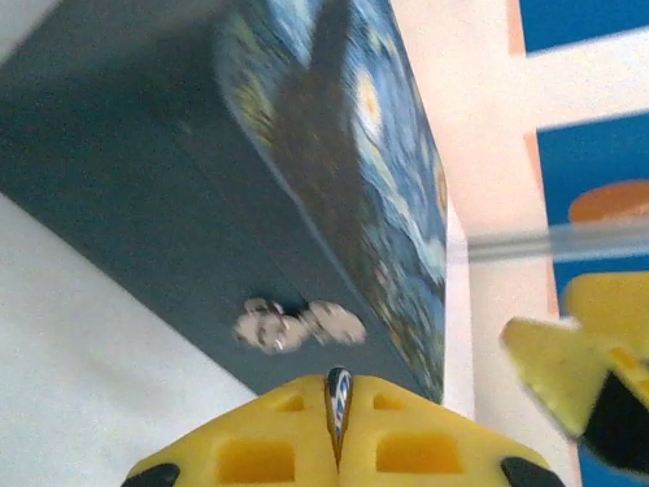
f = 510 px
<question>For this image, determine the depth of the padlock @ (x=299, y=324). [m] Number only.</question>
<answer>0.147</answer>
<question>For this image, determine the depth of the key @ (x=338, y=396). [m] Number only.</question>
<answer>0.083</answer>
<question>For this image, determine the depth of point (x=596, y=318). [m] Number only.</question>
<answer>0.180</answer>
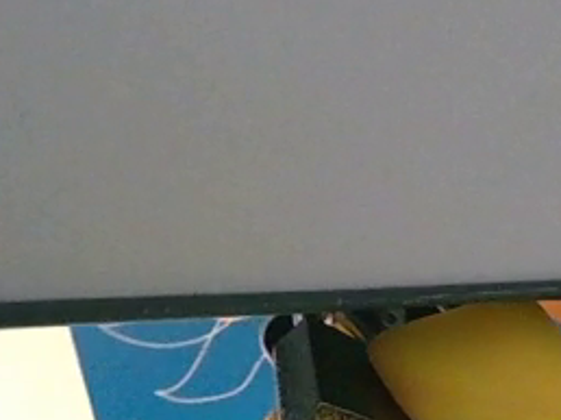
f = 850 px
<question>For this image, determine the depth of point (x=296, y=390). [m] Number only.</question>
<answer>0.119</answer>
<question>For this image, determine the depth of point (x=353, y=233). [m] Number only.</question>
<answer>0.108</answer>
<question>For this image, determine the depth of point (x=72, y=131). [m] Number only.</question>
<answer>0.101</answer>
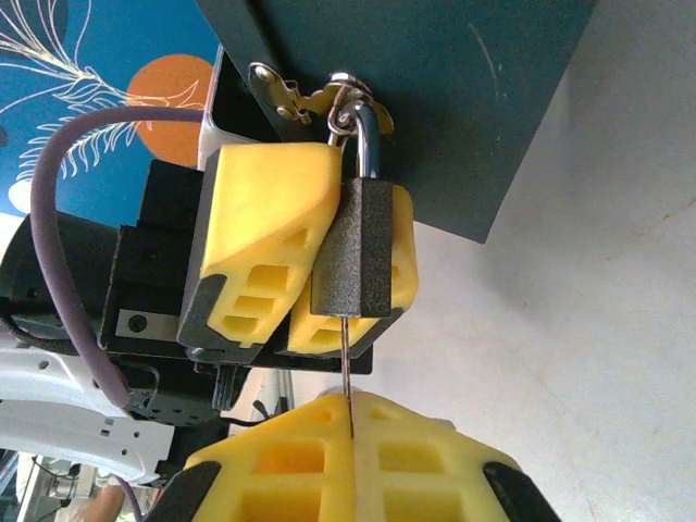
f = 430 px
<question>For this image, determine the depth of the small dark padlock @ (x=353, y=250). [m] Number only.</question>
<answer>0.085</answer>
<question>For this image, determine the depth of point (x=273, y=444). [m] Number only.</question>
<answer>0.071</answer>
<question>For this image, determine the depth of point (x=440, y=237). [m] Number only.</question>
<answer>0.264</answer>
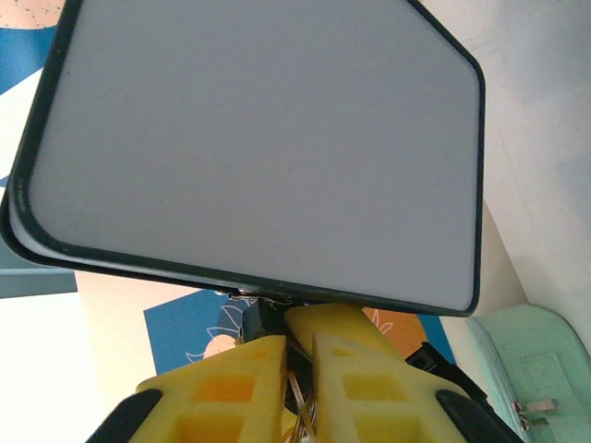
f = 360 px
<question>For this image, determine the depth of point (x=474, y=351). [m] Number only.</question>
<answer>0.433</answer>
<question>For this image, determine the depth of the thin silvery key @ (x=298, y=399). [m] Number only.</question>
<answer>0.099</answer>
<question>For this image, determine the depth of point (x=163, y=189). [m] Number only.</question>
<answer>0.083</answer>
